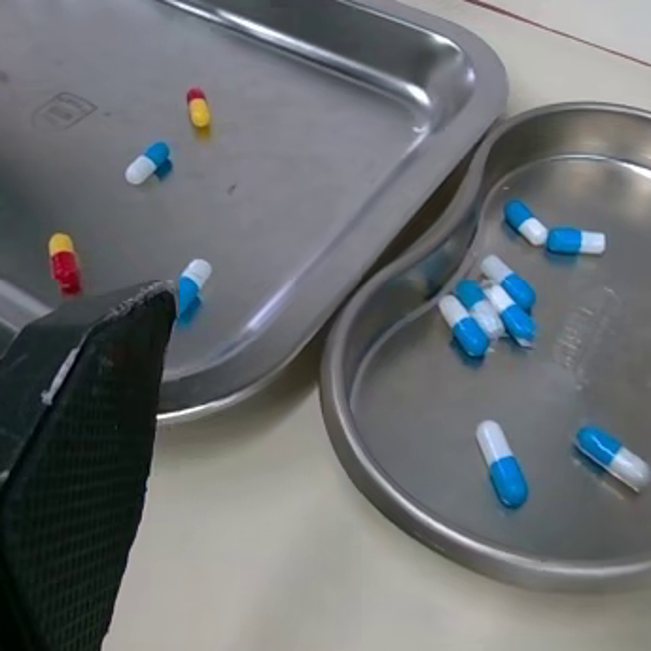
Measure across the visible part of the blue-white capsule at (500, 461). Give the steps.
Physical size ≈ 2.4 cm
Edge pixels: (484, 421), (518, 505)
Apparent size = √((518 - 484)² + (505 - 421)²) = 91 px
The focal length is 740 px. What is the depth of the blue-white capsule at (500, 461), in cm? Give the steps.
Depth = focal length · physical size / apparent size = 740 · 2.4 / 91 = 19.5 cm
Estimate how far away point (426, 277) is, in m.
0.226
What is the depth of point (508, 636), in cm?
16.5
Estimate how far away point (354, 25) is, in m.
0.312
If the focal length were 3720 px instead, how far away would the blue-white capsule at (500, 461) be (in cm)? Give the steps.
Depth = focal length · physical size / apparent size = 3720 · 2.4 / 91 = 98.1 cm
